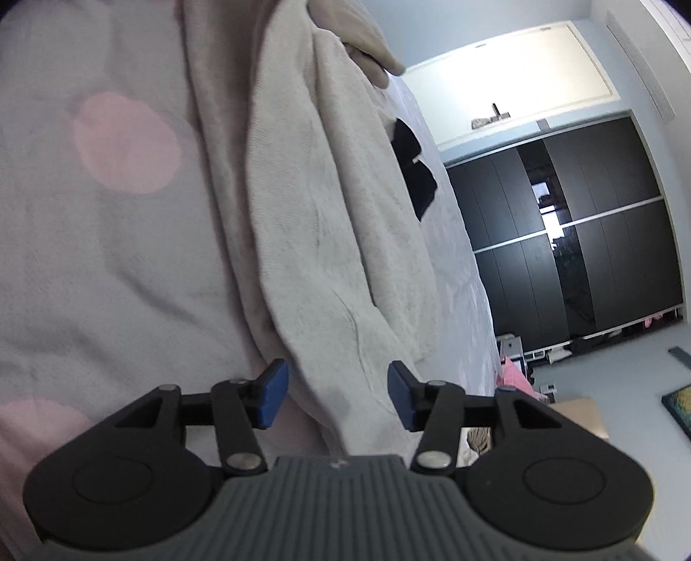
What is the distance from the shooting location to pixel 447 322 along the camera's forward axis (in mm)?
646

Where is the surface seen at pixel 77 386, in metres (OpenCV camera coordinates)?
(-0.112, 0.041, 0.099)

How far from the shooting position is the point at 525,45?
1854 millimetres

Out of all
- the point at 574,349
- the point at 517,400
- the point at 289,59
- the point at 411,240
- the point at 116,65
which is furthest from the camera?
the point at 574,349

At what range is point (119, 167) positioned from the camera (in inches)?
5.35

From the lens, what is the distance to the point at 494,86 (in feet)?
6.87

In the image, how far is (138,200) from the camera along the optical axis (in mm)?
145

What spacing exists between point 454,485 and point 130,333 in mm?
146

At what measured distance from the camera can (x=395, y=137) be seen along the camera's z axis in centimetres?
43.3

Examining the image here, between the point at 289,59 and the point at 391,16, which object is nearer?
the point at 289,59

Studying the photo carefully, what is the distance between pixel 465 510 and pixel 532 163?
9.147ft

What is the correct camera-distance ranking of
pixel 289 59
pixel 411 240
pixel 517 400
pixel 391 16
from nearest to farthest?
pixel 517 400
pixel 289 59
pixel 411 240
pixel 391 16

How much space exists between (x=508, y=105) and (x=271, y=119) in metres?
2.73

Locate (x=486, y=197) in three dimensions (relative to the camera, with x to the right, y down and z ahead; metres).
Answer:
(1.171, -0.748, 2.356)

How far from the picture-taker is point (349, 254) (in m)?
0.26

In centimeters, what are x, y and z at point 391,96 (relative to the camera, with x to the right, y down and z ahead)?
(15.4, -59.1, 85.2)

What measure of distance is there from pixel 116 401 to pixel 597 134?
10.045ft

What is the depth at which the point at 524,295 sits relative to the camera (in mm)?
2292

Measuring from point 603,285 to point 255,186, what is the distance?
2.78 metres

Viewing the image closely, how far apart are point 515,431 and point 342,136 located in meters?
0.30

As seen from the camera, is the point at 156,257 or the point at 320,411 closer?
the point at 156,257

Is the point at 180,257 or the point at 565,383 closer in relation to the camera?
the point at 180,257

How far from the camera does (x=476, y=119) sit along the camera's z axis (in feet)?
7.31
